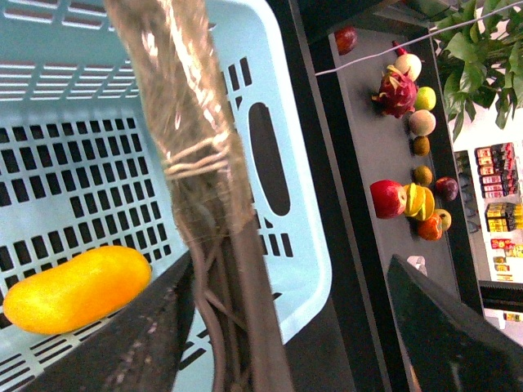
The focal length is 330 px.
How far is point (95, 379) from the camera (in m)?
0.060
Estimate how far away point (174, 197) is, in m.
0.075
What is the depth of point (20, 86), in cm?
26.6
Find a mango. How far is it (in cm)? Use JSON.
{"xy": [78, 287], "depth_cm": 28.2}
